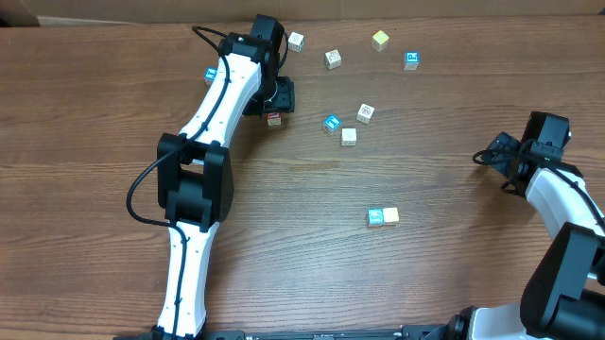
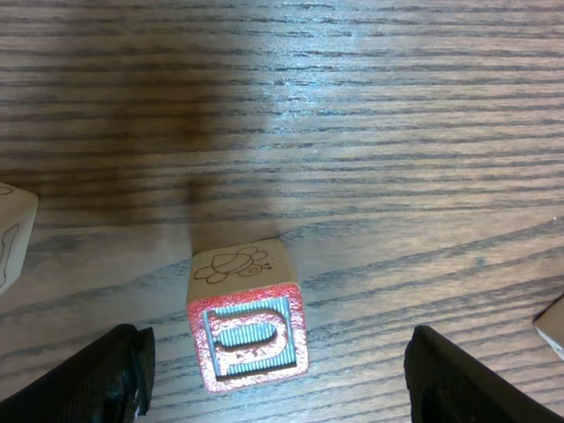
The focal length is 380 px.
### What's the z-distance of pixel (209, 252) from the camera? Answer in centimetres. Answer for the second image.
12.2 cm

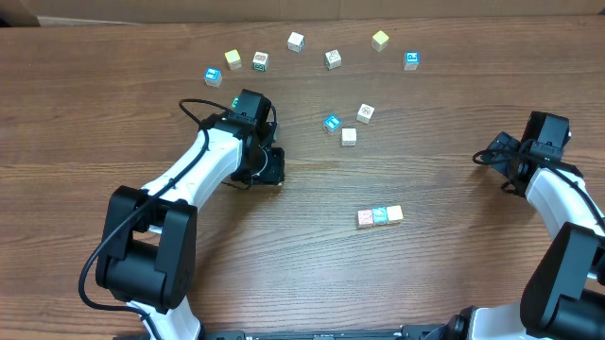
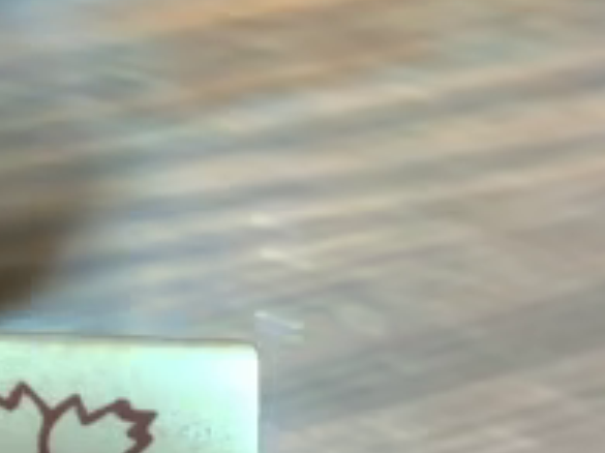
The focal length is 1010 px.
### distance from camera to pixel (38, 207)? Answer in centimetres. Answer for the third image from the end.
11.2 cm

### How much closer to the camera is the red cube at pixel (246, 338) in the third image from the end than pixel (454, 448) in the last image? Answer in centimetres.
6.4 cm

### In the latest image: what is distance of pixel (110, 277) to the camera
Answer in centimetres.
12.4 cm

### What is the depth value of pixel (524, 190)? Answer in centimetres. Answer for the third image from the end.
13.5 cm

